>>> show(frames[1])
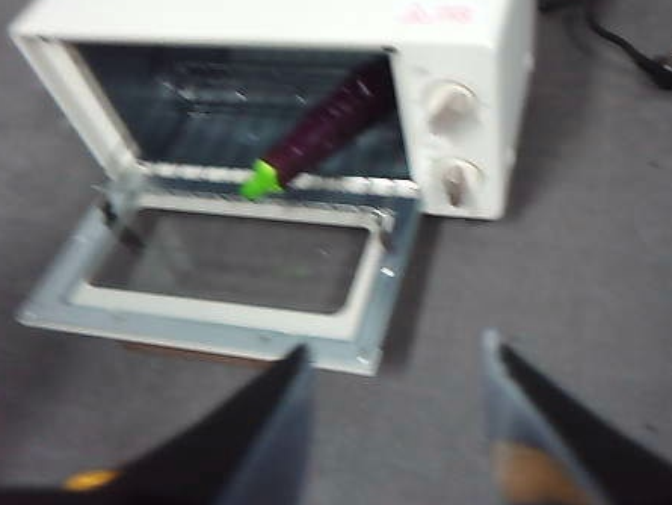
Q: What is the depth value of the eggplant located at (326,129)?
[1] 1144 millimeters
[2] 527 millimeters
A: [2]
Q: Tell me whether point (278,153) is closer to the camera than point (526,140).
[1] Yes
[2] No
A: [1]
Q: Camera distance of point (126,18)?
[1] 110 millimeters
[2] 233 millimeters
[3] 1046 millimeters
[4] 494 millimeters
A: [4]
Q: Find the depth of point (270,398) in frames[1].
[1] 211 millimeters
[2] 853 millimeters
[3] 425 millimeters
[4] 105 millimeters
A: [4]
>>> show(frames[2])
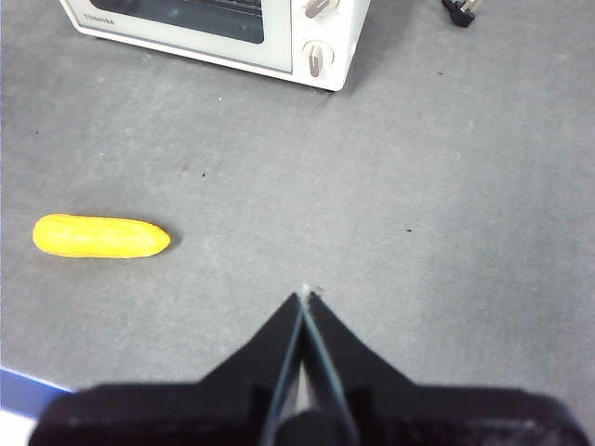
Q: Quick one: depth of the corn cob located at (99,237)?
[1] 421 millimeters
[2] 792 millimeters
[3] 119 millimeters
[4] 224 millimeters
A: [1]
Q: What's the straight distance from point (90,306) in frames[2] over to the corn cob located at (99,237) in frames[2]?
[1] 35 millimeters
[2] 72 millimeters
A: [2]
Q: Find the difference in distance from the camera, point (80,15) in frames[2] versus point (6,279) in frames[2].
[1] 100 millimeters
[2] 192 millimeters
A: [1]
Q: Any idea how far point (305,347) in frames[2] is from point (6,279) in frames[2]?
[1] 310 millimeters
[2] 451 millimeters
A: [2]
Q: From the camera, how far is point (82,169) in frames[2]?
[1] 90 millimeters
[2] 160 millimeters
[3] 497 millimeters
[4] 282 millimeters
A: [3]
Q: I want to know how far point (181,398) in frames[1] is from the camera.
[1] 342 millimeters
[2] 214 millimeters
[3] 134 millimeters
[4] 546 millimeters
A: [4]
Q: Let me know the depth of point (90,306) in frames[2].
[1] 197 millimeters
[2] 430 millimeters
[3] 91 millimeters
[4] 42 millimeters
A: [2]
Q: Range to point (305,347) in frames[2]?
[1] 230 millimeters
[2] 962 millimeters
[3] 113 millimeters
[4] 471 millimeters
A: [3]
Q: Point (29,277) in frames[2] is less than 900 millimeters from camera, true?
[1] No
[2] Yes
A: [2]
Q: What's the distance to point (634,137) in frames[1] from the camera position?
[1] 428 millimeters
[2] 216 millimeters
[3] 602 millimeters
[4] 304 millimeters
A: [3]
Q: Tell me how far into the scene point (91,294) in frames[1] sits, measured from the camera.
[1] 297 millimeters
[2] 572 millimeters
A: [2]
